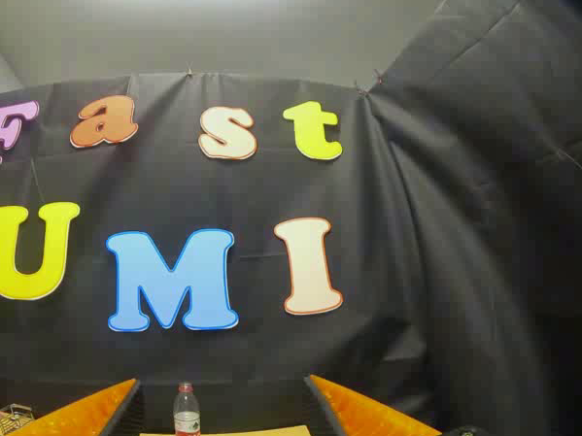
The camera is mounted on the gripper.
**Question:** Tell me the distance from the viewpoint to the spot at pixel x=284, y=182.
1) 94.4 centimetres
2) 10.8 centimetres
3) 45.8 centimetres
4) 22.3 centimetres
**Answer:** 1)

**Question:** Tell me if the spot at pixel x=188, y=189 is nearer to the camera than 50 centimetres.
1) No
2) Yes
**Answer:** 1)

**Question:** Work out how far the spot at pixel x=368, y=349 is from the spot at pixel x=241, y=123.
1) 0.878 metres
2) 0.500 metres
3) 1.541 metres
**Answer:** 1)

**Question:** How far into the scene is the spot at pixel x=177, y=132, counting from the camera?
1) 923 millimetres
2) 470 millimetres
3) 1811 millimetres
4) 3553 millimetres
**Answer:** 1)

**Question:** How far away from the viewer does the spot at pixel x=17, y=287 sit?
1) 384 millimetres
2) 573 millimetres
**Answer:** 2)

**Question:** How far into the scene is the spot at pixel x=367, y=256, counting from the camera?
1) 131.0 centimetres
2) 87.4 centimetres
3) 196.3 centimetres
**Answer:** 2)

